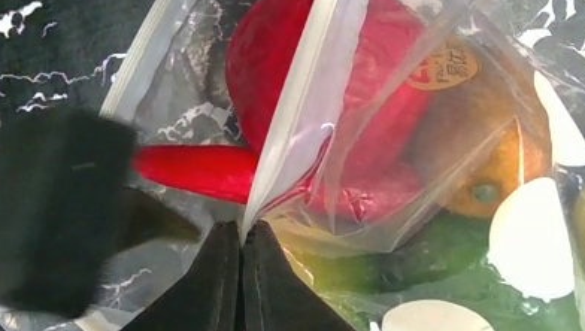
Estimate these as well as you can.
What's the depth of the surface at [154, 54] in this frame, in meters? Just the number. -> 0.278
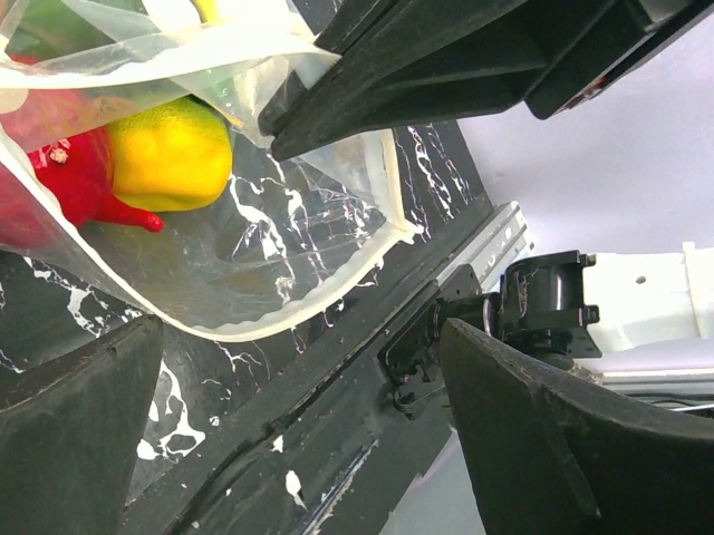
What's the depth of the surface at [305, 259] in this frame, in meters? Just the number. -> 0.374
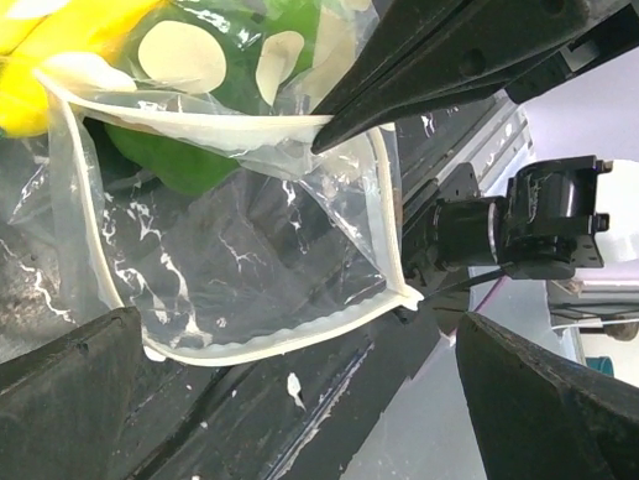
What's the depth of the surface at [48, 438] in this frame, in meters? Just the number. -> 0.096
